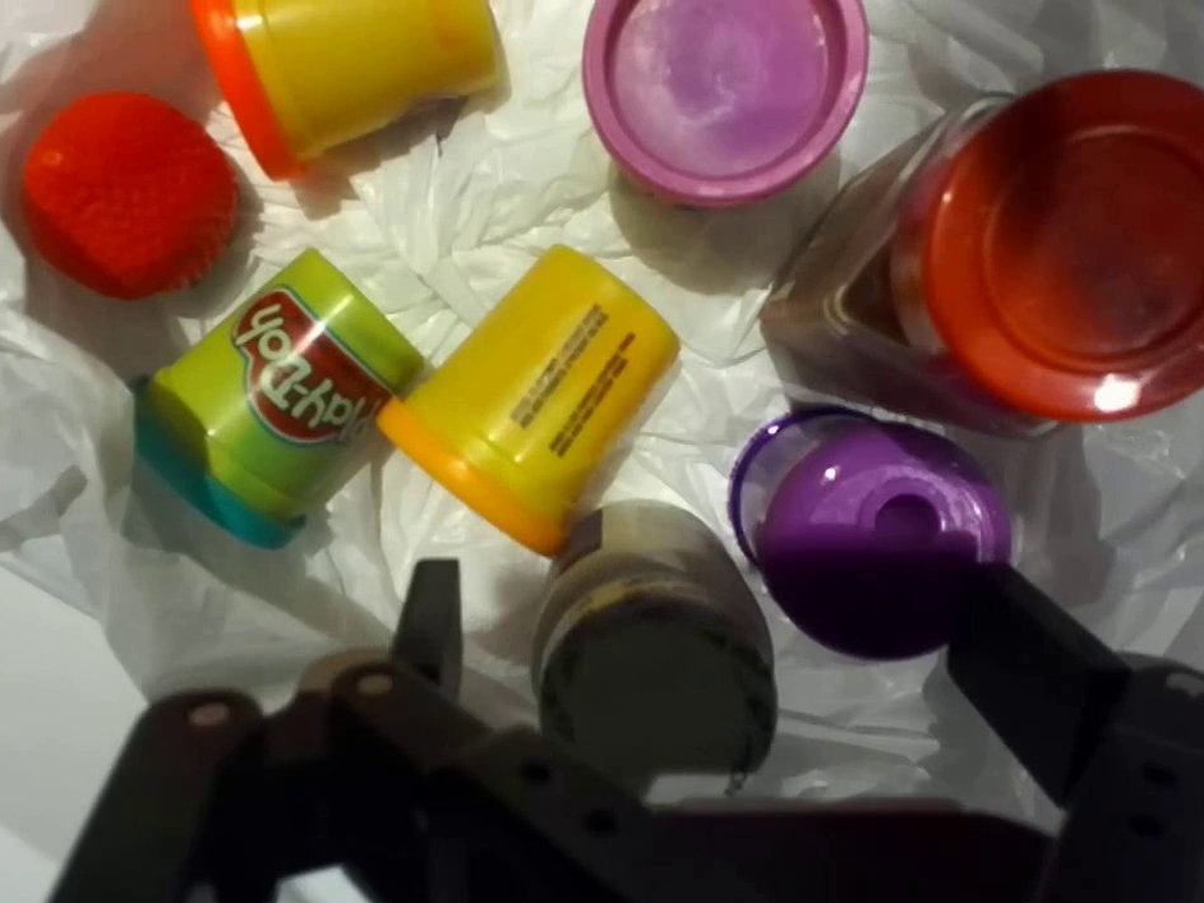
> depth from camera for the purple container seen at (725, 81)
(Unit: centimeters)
17.3 cm
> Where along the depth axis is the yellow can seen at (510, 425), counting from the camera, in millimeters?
191 mm
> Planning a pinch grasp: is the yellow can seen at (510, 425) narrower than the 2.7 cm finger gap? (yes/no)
No
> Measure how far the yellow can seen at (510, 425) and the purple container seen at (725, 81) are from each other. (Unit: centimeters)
7.7 cm
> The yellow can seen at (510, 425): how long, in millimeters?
56 mm
